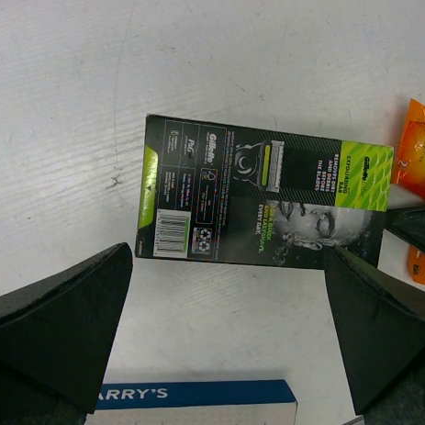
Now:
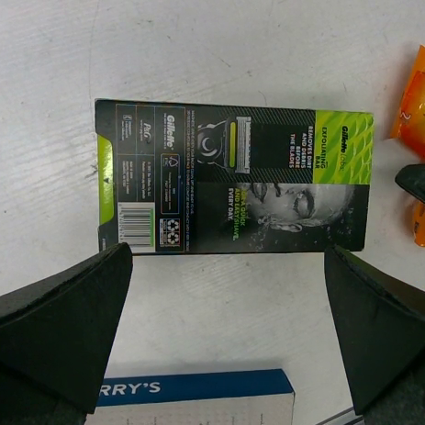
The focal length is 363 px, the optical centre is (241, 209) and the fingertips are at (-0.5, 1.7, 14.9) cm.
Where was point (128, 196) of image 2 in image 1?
[168, 204]
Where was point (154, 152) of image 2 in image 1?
[195, 166]
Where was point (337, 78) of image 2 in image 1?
[342, 104]
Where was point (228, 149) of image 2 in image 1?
[261, 168]
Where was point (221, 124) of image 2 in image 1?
[257, 146]
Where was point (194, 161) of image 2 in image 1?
[230, 177]
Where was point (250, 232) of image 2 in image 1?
[274, 247]
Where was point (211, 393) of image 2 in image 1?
[217, 400]
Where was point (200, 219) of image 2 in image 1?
[230, 231]
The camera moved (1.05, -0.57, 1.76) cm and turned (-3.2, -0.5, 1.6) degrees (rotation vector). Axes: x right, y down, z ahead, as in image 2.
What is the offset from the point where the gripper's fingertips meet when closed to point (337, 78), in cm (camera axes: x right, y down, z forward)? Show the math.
Same point in image 1: (342, 104)
Lens distortion: small
With the camera's turn undone = (342, 104) rotated by (3.2, 0.5, -1.6) degrees = (344, 78)
Shift in x = 344 - 337 = 7 px, too small to triangulate
Depth ~ 29.0 cm
Right of the camera = (x - centre x) * depth / focal length = (337 - 241) * 29.0 / 363 = 7.7 cm
Down from the camera = (y - centre y) * depth / focal length = (78 - 209) * 29.0 / 363 = -10.5 cm
From the fingertips = (right, down, depth) - fingertips = (7.7, -10.5, 29.0) - (-0.5, 1.7, 14.9) = (8.2, -12.2, 14.1) cm
Between the fingers? no
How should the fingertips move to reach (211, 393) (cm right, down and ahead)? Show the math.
Same point in image 1: (217, 400)
Lens distortion: small
With the camera's turn undone = (217, 400) rotated by (3.2, 0.5, -1.6) degrees = (226, 375)
Shift in y = 375 - 393 = -18 px
Pixels from centre = 375 - 209 = 166 px
Depth = (focal length * move down - pixels from centre * move ahead) / shift = (363 * (-0.57) - 166 * 1.76) / (-18) = (-206.91 - 292.16) / (-18) = -499.07 / (-18) = 27.7 cm
Right of the camera ~ -2.3 cm
Down from the camera ~ 14.2 cm
From the fingertips = (right, down, depth) - fingertips = (-2.3, 14.2, 27.7) - (-0.5, 1.7, 14.9) = (-1.8, 12.5, 12.8) cm
Between the fingers? no
